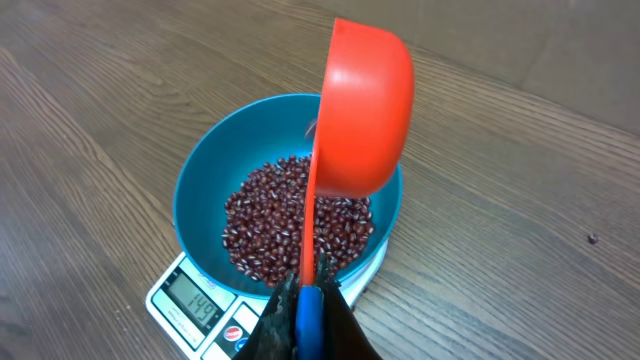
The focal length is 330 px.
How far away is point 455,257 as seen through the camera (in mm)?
295

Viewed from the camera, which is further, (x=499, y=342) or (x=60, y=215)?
(x=60, y=215)

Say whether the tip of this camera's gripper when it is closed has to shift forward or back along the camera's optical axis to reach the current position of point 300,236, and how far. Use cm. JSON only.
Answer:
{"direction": "forward", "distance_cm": 16.3}

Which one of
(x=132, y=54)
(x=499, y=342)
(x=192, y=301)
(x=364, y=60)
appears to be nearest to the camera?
(x=364, y=60)

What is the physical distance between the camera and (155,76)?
48.4 centimetres

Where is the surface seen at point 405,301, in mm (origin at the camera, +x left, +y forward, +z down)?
(-77, 282, 107)

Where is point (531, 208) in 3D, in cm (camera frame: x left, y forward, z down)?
(-20.6, 31.0, 2.9)

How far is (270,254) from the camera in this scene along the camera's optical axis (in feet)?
0.838

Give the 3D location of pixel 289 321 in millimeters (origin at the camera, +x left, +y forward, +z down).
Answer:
(6, 69, 30)

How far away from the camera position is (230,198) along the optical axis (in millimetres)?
297

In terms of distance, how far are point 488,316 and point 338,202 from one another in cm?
15.6

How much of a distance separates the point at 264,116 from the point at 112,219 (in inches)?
8.76

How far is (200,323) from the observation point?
0.919ft

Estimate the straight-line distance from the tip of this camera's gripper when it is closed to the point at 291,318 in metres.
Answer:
0.026

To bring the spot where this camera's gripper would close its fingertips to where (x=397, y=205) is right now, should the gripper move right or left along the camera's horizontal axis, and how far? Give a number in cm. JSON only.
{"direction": "right", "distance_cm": 5.3}

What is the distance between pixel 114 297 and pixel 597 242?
454mm

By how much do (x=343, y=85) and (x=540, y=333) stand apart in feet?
0.906

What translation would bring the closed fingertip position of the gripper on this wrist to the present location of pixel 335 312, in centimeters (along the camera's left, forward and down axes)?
(-0.4, -2.3, -0.5)

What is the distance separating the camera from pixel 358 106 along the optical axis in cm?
10.4

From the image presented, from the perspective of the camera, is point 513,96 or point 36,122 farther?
point 36,122

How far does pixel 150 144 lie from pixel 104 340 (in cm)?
22.7

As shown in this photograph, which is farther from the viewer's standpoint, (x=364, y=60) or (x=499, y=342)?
(x=499, y=342)

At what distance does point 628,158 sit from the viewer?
1.062ft

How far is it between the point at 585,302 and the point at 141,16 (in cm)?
73.2

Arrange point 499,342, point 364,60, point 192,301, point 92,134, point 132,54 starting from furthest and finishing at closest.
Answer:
point 132,54
point 92,134
point 192,301
point 499,342
point 364,60

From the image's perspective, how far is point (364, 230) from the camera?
26.5 cm

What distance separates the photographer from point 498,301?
0.273m
